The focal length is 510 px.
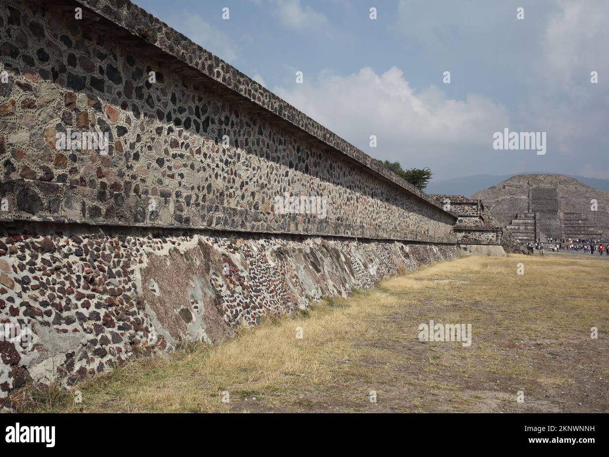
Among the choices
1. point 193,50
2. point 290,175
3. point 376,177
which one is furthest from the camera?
point 376,177

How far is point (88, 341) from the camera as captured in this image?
16.3ft

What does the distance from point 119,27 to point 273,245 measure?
16.9 feet

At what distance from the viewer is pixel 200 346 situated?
21.2 feet

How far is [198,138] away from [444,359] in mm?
4770

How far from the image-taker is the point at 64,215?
17.0ft

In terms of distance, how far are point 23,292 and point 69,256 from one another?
0.72 m

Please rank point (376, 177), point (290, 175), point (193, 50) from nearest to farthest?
point (193, 50) < point (290, 175) < point (376, 177)

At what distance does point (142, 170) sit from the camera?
259 inches

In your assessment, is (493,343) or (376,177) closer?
(493,343)

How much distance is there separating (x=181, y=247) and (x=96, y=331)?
2173mm

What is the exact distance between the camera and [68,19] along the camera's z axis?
17.8 feet

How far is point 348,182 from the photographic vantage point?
1550 cm

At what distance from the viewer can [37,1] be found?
16.4 ft

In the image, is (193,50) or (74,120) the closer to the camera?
(74,120)

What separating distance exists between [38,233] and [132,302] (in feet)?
4.24

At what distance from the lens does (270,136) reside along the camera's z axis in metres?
10.3

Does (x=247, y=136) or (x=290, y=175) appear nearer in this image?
(x=247, y=136)

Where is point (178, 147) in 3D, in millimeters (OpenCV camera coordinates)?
(-1809, -1160, 7356)

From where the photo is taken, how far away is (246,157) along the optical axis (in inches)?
367

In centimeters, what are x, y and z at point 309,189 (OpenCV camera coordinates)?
(12, -94, 1231)

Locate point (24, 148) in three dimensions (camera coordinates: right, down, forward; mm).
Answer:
(-2662, -760, 4864)
